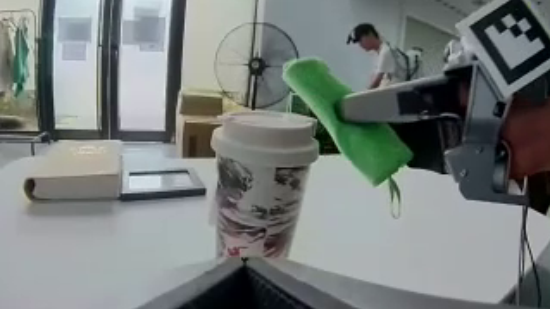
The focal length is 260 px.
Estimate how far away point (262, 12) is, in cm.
298.8
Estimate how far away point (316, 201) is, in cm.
48.8
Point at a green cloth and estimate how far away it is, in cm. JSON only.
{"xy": [373, 149], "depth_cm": 22.3}
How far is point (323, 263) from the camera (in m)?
0.308
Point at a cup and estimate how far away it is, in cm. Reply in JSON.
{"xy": [266, 152], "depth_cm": 17.8}
